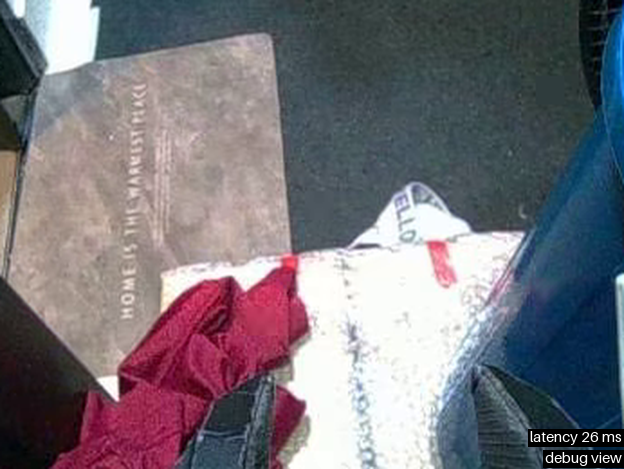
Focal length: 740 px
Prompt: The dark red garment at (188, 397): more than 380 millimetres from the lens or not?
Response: Yep

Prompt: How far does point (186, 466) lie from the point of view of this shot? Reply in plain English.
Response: The distance from the camera to point (186, 466) is 84 millimetres.

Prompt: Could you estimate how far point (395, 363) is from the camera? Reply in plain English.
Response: The depth at point (395, 363) is 563 millimetres.

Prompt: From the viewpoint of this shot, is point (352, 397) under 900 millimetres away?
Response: Yep

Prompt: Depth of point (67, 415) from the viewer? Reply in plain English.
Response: The depth at point (67, 415) is 481 millimetres.

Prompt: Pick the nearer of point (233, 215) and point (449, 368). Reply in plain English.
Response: Of point (233, 215) and point (449, 368), the one in front from the camera's view is point (449, 368).

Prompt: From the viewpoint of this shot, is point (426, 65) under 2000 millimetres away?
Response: Yep

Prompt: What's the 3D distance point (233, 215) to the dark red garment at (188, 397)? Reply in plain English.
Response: distance from point (233, 215) to the dark red garment at (188, 397) is roughly 477 millimetres

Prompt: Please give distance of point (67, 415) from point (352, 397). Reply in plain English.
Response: The real-world distance between point (67, 415) and point (352, 397) is approximately 206 millimetres.

